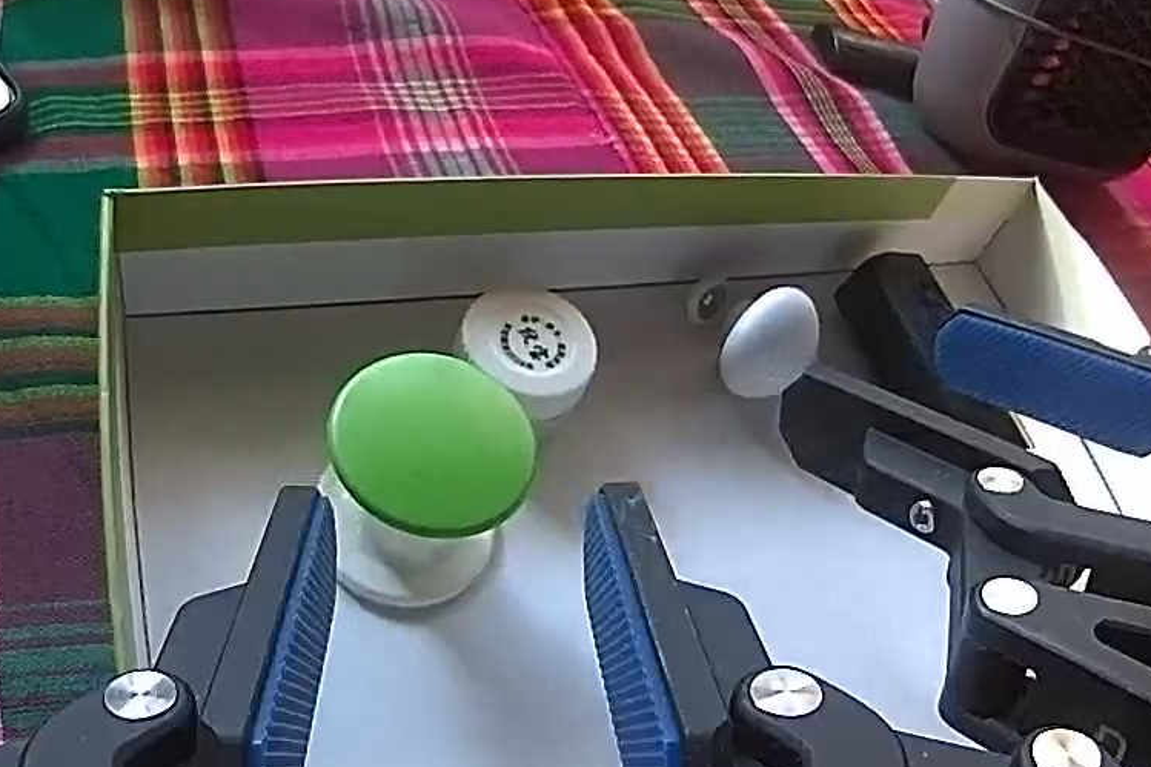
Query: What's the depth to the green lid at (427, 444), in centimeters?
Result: 14.5 cm
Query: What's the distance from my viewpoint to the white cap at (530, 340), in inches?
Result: 7.0 in
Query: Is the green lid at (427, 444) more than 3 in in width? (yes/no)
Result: No
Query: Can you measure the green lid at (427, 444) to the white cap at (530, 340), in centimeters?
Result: 4.0 cm
